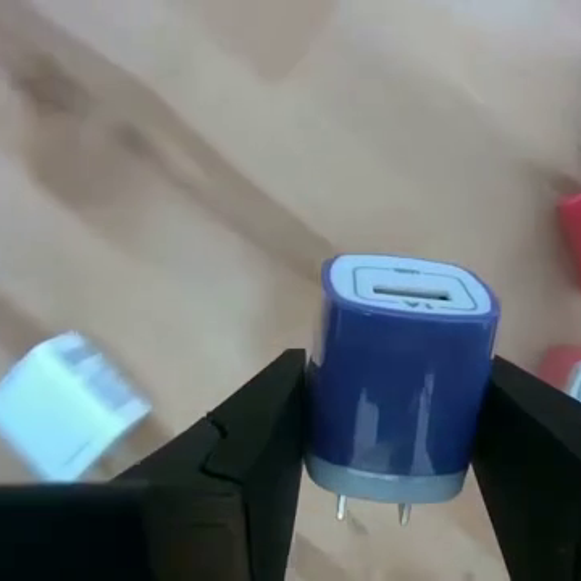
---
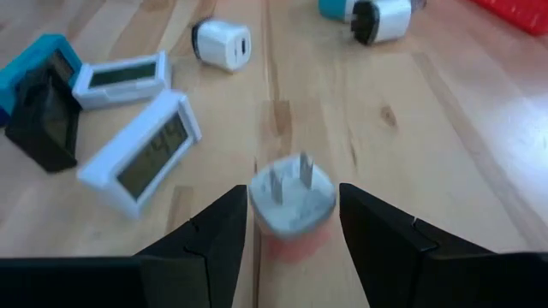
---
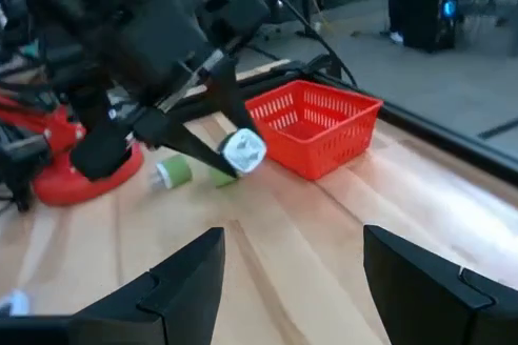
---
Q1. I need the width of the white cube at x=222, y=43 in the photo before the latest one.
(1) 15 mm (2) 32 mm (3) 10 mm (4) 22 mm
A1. 2

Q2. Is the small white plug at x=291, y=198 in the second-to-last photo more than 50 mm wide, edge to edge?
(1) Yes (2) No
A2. 2

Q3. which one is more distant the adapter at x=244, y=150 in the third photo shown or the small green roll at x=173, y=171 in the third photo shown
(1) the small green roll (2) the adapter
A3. 1

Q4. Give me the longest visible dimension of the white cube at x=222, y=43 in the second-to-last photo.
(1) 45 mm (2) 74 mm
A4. 1

